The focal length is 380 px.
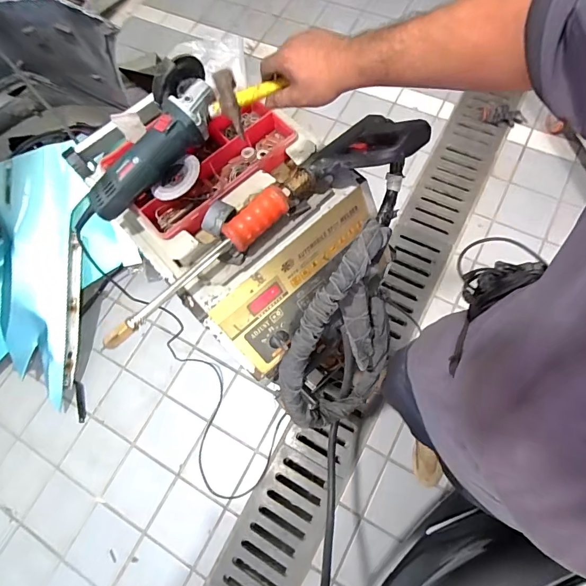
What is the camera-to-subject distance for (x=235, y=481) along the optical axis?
4.423ft

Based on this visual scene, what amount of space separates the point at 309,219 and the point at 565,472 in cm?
48.1

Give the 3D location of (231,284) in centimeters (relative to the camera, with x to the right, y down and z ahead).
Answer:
(-10.1, -1.3, 61.9)

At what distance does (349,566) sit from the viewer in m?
1.285

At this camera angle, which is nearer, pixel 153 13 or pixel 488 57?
pixel 488 57

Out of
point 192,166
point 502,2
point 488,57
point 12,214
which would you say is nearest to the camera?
point 502,2

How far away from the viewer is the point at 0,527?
1326mm

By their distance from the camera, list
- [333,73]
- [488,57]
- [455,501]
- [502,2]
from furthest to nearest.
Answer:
[455,501] → [333,73] → [488,57] → [502,2]

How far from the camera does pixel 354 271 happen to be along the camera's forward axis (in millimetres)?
697

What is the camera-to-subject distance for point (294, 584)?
1.229 meters

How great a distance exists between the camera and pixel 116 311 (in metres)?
1.550

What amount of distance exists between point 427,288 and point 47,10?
71.00 inches

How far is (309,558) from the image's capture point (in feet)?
4.080

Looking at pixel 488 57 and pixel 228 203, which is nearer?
pixel 488 57

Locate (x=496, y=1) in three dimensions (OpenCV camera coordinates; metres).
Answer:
(0.186, -0.267, 0.347)

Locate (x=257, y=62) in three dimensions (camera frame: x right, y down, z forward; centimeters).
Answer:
(-19.1, -122.9, 202.3)

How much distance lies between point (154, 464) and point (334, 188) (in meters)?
1.237

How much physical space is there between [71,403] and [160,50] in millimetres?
1796

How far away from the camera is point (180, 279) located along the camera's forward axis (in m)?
0.607

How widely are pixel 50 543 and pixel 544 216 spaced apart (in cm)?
220.1

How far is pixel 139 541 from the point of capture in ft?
4.204

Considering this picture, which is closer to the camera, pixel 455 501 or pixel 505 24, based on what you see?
pixel 505 24

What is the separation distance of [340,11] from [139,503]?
271.0 centimetres
